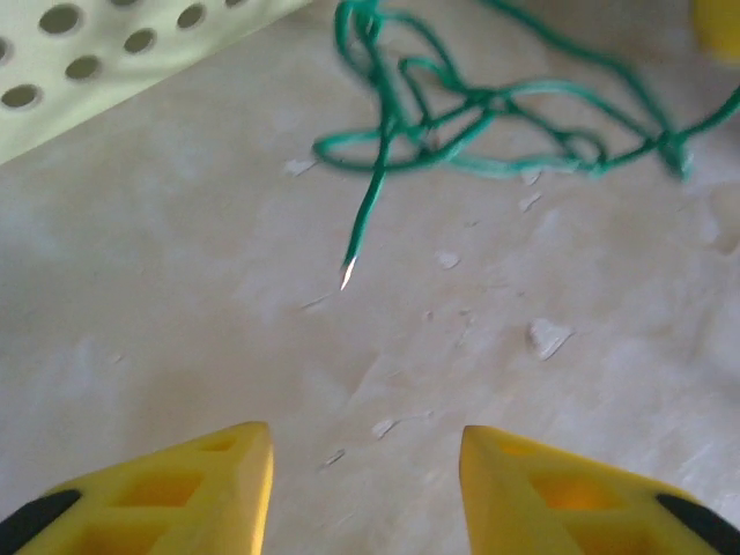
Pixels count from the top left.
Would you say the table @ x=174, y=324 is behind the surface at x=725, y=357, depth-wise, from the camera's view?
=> Nope.
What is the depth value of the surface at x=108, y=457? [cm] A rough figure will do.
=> 11 cm.
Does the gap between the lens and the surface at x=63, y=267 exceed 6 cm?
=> Yep.
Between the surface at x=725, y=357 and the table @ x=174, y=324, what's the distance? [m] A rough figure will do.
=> 0.19 m.
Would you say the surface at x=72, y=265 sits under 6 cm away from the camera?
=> Nope.
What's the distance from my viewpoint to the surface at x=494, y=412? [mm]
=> 138 mm.
